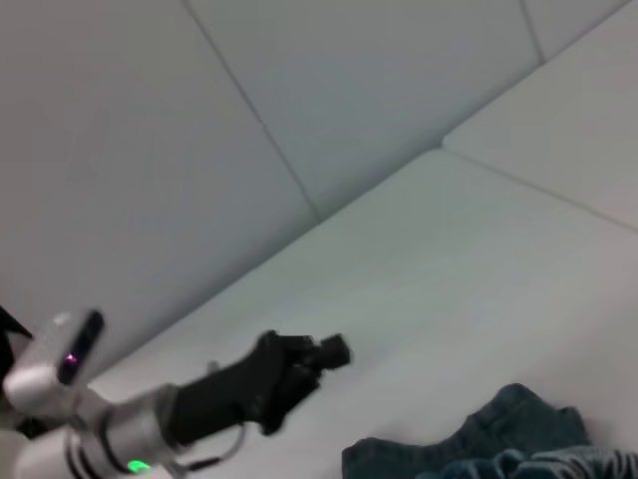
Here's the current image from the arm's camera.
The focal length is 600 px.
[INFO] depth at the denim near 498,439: 449 millimetres
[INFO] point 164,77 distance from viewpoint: 705 millimetres
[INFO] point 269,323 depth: 715 millimetres
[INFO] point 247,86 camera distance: 745 millimetres
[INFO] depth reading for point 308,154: 815 millimetres
